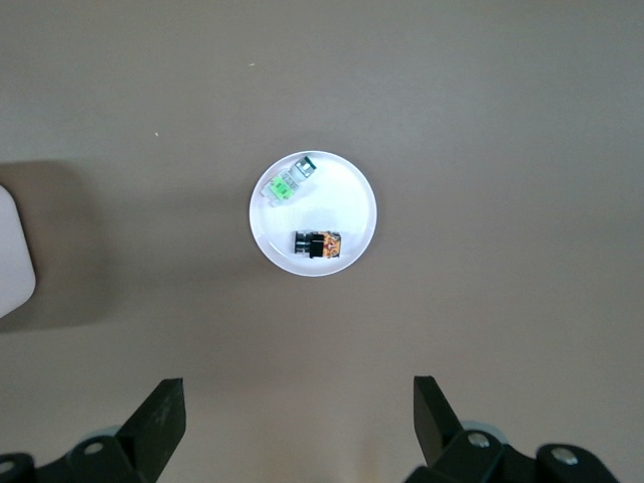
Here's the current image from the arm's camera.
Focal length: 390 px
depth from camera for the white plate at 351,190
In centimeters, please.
57.4 centimeters.
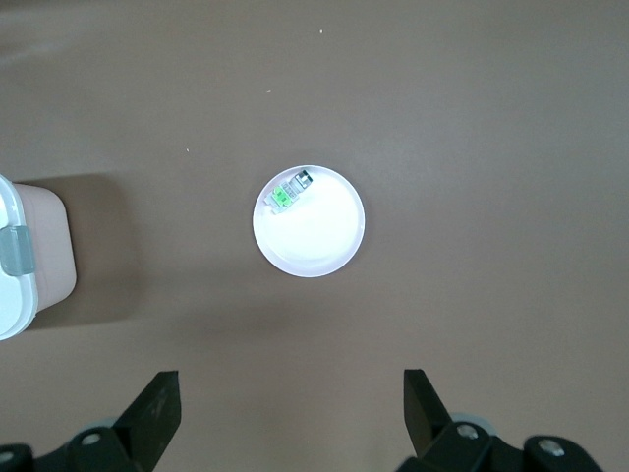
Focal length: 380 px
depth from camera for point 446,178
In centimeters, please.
63.9 centimeters.
